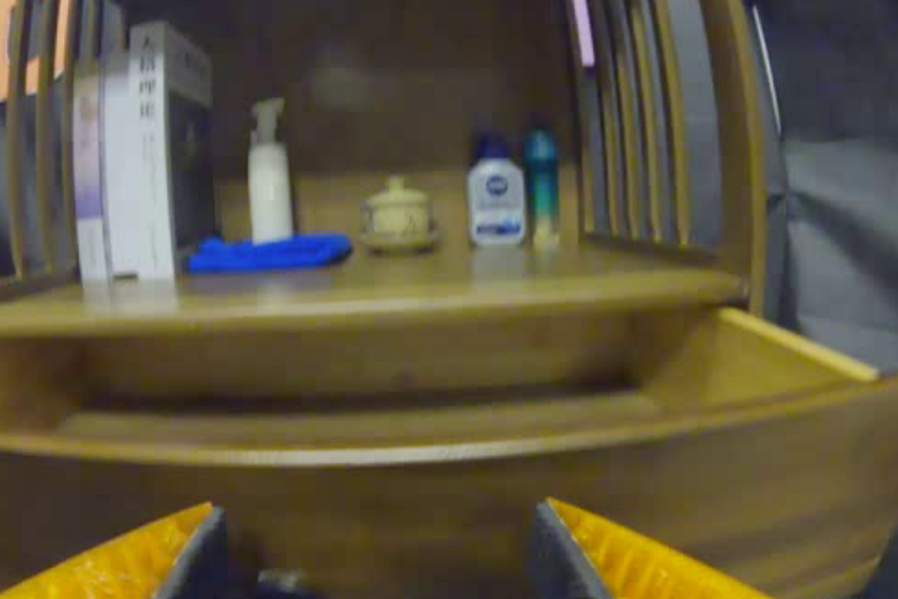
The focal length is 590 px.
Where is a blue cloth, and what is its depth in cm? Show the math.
Pixel: (313, 248)
Opposite edges: (191, 256), (349, 249)
Size in pixels = √((349 − 191)² + (256 − 249)²) = 158 px
Real size ≈ 14.8 cm
Depth = focal length × real size ÷ size in pixels = 590 × 14.8 ÷ 158 = 55.3 cm
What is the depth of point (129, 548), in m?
0.114
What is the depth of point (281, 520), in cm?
14.8
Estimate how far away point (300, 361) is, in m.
0.460
